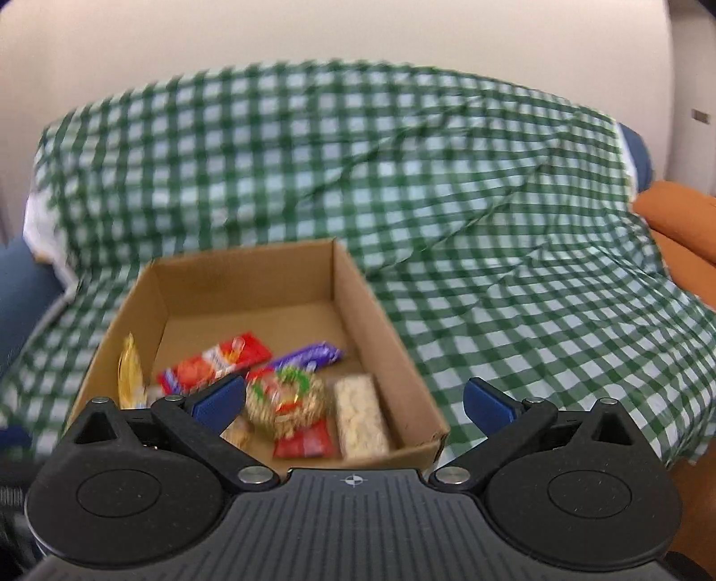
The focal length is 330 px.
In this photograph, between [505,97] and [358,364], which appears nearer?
[358,364]

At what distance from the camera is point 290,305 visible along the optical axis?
50.8cm

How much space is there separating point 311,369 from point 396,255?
319 millimetres

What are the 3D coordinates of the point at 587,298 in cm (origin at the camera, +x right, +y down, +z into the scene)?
(48.7, -0.2, 57.8)

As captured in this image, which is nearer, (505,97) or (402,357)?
(402,357)

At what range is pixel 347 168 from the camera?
66.7cm

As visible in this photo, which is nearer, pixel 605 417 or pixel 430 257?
pixel 605 417

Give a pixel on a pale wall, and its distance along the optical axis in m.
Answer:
(313, 31), 0.640 m

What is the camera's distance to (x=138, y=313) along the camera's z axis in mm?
360

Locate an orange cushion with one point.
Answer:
[675, 214]

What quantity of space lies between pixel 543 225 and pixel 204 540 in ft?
3.020

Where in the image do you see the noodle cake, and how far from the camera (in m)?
(287, 402), 0.288 m

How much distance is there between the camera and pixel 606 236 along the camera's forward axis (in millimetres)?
794

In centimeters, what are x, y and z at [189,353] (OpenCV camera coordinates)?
(-22.3, 7.2, 40.9)

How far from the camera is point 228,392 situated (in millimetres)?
112

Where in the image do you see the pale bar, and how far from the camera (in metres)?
(360, 416), 0.295 metres

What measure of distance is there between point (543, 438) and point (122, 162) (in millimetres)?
800

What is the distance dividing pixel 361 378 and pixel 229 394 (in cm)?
23.2

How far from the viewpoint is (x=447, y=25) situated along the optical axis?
675mm

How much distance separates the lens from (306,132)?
63.6cm

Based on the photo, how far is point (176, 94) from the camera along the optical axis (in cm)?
55.4
